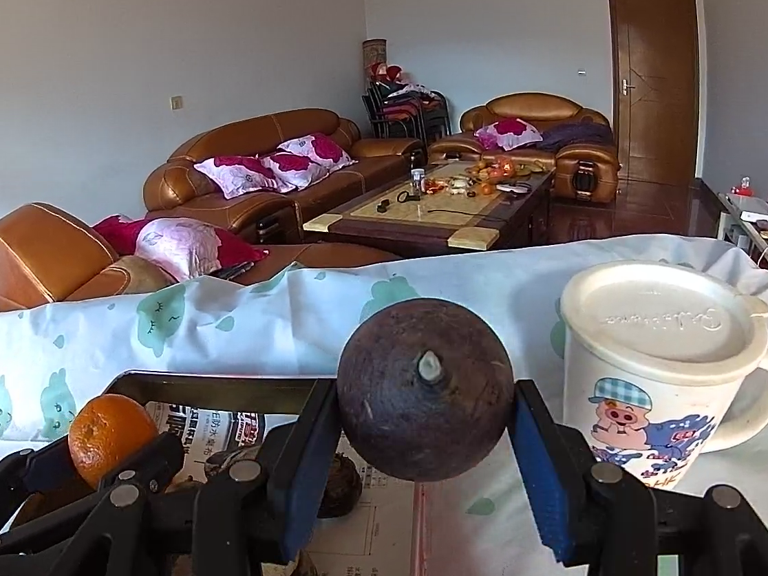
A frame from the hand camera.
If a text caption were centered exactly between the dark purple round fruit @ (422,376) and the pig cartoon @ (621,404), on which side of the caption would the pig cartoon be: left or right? right
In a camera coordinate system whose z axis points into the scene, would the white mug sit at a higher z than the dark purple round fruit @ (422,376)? yes
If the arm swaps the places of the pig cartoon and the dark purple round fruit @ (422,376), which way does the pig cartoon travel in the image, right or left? left
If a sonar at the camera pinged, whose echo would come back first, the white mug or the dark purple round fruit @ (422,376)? the dark purple round fruit
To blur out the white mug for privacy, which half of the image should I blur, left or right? right
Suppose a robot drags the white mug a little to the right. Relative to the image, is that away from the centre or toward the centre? away from the centre
